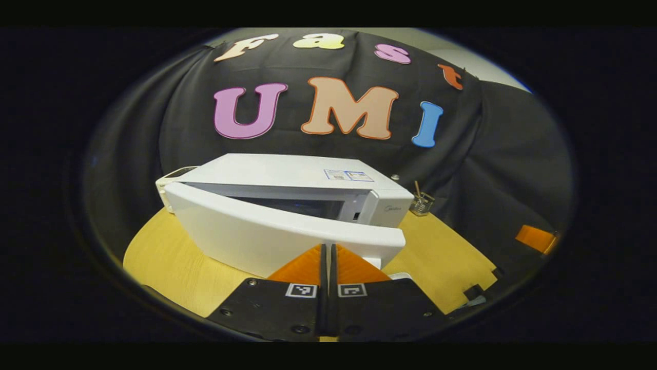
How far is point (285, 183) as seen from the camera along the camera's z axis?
23.3 centimetres

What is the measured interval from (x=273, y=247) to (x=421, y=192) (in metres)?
0.70

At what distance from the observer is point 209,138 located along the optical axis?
0.51m

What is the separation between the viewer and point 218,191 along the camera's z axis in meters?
0.20

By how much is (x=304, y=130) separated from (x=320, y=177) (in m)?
0.34

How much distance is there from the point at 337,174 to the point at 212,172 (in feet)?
0.75

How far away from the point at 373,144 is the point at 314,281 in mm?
597

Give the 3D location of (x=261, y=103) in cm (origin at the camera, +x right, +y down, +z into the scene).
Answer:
(-24.1, -33.7, 48.0)

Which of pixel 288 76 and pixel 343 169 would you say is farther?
pixel 288 76

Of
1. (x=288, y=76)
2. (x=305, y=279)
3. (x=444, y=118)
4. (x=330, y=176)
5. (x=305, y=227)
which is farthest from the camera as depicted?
(x=444, y=118)

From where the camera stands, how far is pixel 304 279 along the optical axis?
0.09 m

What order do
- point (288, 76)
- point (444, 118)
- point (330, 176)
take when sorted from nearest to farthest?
point (330, 176) → point (288, 76) → point (444, 118)

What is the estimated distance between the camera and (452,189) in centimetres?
65.0

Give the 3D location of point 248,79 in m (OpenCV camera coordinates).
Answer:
(-0.298, -0.451, 0.435)

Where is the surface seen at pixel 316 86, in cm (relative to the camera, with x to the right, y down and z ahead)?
(-4.0, -39.6, 47.2)

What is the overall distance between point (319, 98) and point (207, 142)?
486 millimetres

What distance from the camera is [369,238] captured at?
140mm

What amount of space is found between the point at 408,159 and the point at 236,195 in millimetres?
650

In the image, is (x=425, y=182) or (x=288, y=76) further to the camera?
(x=425, y=182)

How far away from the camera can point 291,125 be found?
1.736ft

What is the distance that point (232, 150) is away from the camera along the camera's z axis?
549 mm

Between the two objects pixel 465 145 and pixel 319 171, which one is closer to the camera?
pixel 319 171

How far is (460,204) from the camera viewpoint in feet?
2.16
